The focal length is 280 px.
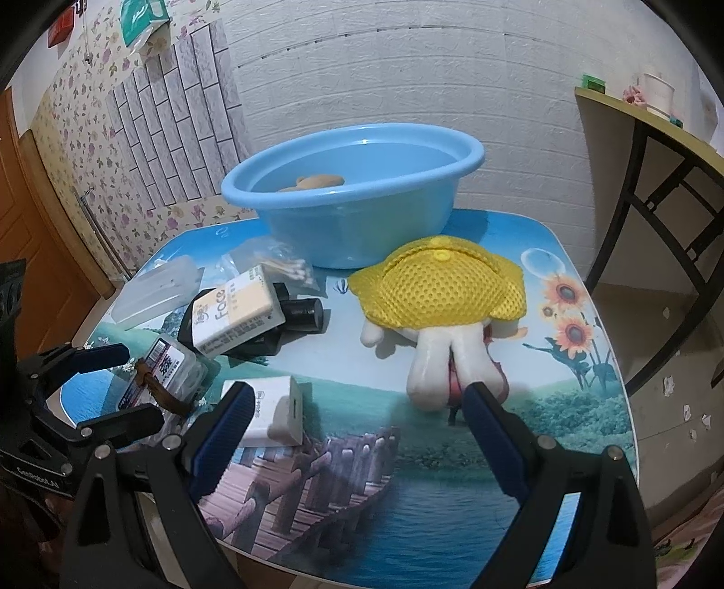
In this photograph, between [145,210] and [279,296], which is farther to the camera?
[145,210]

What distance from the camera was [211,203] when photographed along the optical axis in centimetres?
85.2

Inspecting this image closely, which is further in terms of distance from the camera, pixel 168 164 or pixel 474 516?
pixel 168 164

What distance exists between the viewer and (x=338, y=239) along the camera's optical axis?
0.204 meters

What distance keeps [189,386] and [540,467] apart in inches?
7.93

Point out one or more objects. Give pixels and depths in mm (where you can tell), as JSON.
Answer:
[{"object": "yellow mesh-cloth toy", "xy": [441, 282]}, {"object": "picture-printed tabletop", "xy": [362, 498], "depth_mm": 119}]

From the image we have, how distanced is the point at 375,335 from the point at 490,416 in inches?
3.32

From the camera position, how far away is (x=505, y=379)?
15.4 cm

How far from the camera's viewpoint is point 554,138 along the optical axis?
0.489 meters

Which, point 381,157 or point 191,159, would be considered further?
point 191,159

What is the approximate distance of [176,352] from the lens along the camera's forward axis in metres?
0.165

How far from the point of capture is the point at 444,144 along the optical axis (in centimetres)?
26.6

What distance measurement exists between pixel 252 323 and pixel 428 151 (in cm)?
27.3

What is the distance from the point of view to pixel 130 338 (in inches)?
9.17

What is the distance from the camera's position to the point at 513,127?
1.672 feet

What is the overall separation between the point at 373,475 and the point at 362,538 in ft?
0.122

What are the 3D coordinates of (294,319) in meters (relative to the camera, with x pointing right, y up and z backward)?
(-0.046, -0.010, -0.193)

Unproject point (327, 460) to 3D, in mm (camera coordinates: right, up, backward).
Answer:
(-18, -86, -137)
